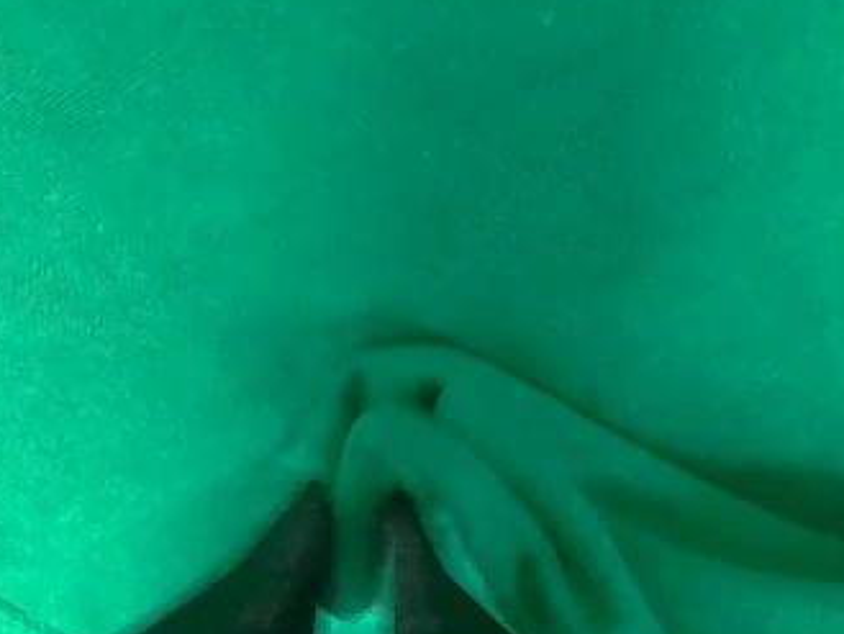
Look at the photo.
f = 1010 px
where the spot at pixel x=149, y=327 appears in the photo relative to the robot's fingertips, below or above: above
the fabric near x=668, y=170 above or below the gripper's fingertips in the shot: above
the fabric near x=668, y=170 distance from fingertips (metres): 0.064
